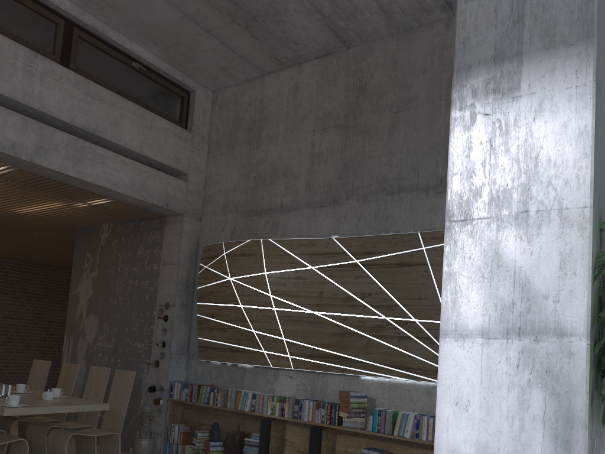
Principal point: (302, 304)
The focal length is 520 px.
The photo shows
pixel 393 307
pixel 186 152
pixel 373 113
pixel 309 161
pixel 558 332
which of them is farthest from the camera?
pixel 186 152

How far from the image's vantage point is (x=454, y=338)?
1.56 metres

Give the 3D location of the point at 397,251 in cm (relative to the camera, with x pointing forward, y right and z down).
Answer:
(543, 99, -56)

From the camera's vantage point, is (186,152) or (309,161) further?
(186,152)

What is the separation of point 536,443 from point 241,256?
5.18m

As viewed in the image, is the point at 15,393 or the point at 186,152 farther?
the point at 186,152

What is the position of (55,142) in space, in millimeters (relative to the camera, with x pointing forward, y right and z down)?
(5503, -2626, -1723)

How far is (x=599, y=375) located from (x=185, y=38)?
6.14 meters

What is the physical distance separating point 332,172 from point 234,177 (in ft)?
5.13

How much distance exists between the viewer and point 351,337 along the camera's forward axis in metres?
5.57

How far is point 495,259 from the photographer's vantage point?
4.99ft

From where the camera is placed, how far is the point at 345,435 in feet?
18.2

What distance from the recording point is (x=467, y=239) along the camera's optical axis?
158 centimetres

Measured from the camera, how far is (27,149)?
527 cm

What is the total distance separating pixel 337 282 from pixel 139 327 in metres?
3.11

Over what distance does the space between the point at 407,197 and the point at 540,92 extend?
4.01 m

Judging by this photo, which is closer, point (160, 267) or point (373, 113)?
point (373, 113)

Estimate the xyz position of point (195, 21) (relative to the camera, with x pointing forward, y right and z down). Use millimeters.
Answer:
(5820, -1205, -3183)

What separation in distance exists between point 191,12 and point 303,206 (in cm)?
243

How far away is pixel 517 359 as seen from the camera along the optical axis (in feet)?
4.77

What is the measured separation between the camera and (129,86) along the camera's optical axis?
21.0ft

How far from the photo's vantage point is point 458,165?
63.7 inches

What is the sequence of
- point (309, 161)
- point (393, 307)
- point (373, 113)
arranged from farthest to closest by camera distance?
1. point (309, 161)
2. point (373, 113)
3. point (393, 307)
